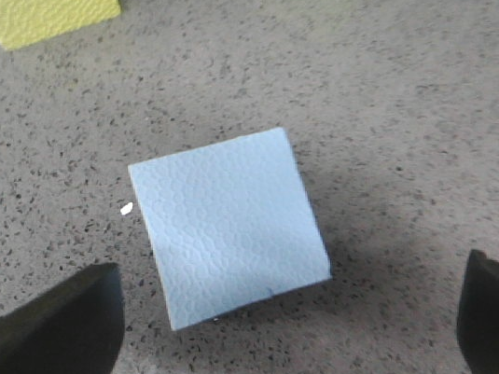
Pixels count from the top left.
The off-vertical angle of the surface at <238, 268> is 90°.
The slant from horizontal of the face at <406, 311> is 0°.
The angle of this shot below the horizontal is 75°.
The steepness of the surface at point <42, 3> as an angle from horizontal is 90°.
